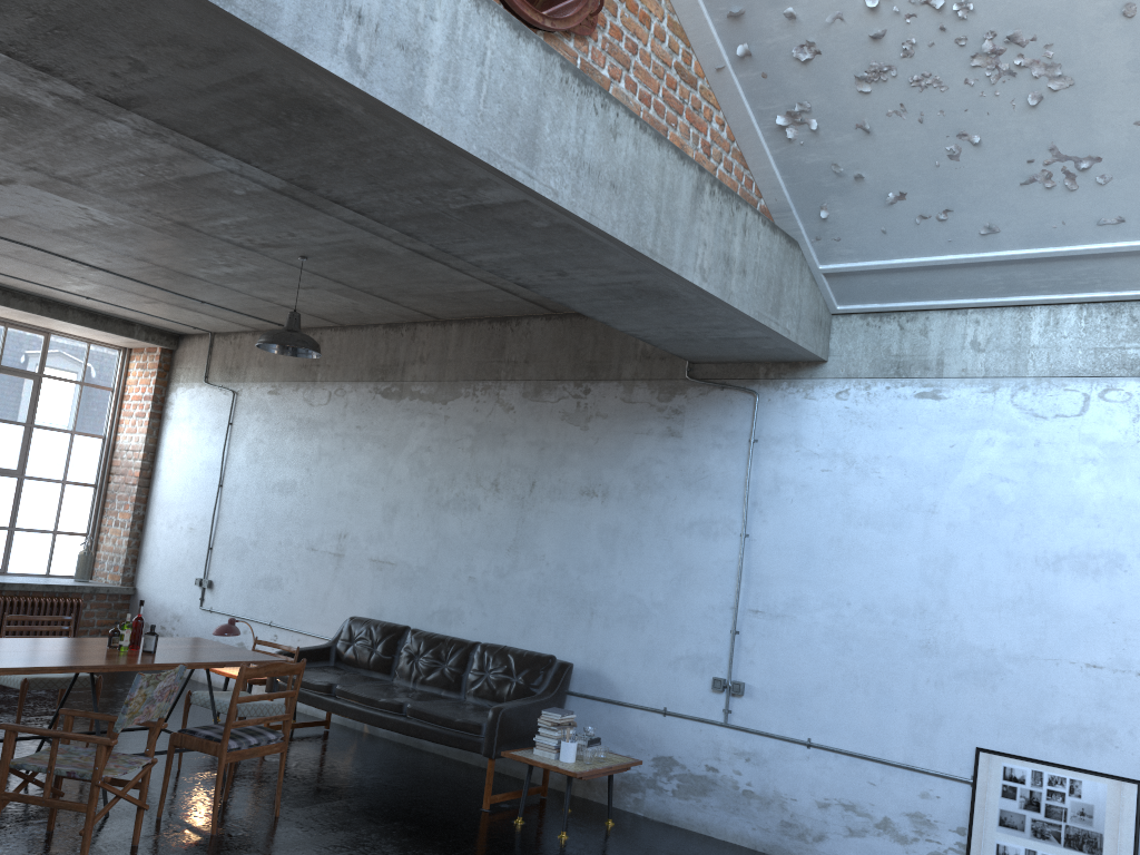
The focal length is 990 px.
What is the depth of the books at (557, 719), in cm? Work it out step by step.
Edges: (539, 718), (575, 719)
True size ≈ 25.2 cm
Size in pixels = sqrt((575 - 539)^2 + (719 - 718)^2) = 36 px
Distance from the camera = focal length * true size / size in pixels = 990 * 25.2 / 36 = 693.0 cm
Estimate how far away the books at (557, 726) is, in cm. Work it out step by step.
Edges: (537, 726), (577, 727)
True size ≈ 27.9 cm
Size in pixels = sqrt((577 - 537)^2 + (727 - 726)^2) = 40 px
Distance from the camera = focal length * true size / size in pixels = 990 * 27.9 / 40 = 690.5 cm
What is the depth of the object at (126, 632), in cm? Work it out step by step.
Edges: (127, 613), (125, 650)
True size ≈ 23.8 cm
Size in pixels = sqrt((127 - 125)^2 + (650 - 613)^2) = 37 px
Distance from the camera = focal length * true size / size in pixels = 990 * 23.8 / 37 = 636.8 cm
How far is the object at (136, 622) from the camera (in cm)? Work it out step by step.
Edges: (140, 599), (134, 650)
True size ≈ 33.7 cm
Size in pixels = sqrt((140 - 134)^2 + (650 - 599)^2) = 51 px
Distance from the camera = focal length * true size / size in pixels = 990 * 33.7 / 51 = 654.2 cm
